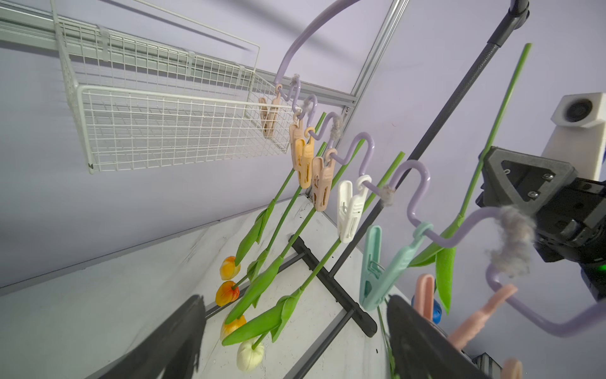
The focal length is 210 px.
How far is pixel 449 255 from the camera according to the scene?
247mm

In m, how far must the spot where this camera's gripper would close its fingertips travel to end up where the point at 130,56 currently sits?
0.360

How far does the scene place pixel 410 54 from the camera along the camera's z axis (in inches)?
24.38

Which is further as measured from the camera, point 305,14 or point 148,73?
point 305,14

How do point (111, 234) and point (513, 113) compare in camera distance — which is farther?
point (513, 113)

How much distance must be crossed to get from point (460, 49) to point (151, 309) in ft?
2.932

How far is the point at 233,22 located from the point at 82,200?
1.272 ft

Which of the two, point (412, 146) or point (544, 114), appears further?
point (412, 146)

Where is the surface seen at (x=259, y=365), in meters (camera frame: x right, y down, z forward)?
(-0.073, 0.315, 0.401)

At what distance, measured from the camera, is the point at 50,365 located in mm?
307

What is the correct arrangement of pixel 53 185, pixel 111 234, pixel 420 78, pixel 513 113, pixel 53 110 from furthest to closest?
pixel 420 78, pixel 513 113, pixel 111 234, pixel 53 185, pixel 53 110

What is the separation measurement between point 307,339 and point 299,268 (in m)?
0.167

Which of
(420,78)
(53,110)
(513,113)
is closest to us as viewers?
(53,110)

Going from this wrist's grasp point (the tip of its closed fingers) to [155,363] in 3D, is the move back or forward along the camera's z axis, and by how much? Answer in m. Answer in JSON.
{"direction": "back", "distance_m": 0.035}

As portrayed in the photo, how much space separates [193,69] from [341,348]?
1.964ft

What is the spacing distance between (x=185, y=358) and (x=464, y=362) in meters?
0.092

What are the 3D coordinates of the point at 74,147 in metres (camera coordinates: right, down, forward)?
(-0.341, -0.056, 0.323)

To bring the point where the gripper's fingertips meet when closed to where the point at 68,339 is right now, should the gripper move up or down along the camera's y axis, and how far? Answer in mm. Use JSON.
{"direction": "down", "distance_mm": 175}

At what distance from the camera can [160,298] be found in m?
0.422

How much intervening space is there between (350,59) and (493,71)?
347mm

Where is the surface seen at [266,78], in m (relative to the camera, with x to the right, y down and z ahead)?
(-0.068, -0.215, 0.451)

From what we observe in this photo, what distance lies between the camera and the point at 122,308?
38.8 centimetres

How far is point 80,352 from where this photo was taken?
328mm

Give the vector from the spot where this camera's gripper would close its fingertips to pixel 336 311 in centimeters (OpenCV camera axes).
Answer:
(9.7, 24.9, 44.9)

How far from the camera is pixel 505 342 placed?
1.926 ft

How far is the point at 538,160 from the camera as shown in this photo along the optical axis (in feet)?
0.706

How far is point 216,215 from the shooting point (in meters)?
0.627
